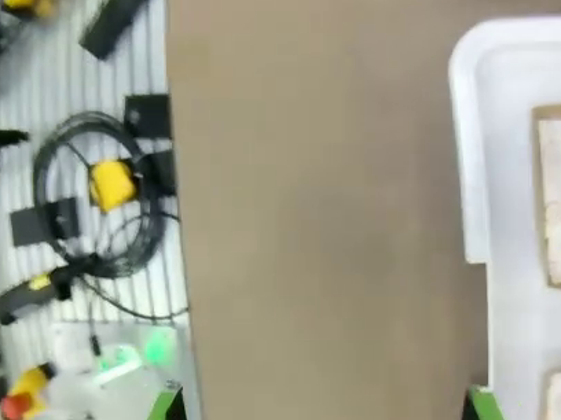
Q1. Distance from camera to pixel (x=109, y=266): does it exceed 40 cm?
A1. yep

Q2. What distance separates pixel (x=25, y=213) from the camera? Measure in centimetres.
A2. 71.4 cm from the camera.

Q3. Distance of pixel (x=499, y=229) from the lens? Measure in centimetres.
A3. 34.9 cm.

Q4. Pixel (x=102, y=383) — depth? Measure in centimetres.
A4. Roughly 57.2 cm from the viewpoint.

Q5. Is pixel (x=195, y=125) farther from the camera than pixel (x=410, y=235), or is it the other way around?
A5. Pixel (x=195, y=125) is the farther one.

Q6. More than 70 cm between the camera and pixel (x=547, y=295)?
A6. nope

